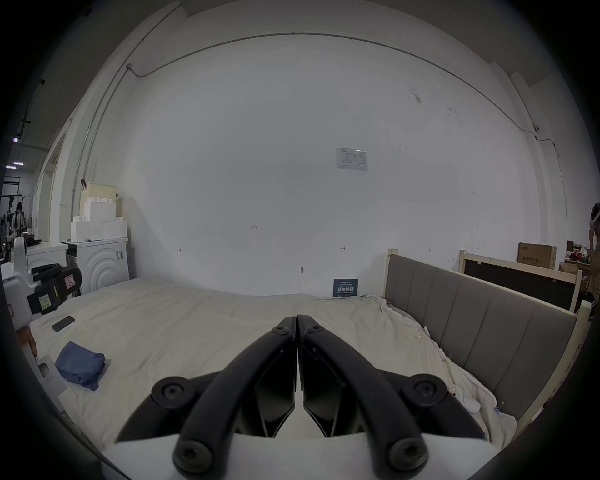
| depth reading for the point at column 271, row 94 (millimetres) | 1115 |
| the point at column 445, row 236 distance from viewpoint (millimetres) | 1161 |
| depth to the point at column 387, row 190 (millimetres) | 1152 |
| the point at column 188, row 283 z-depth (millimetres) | 1211 |
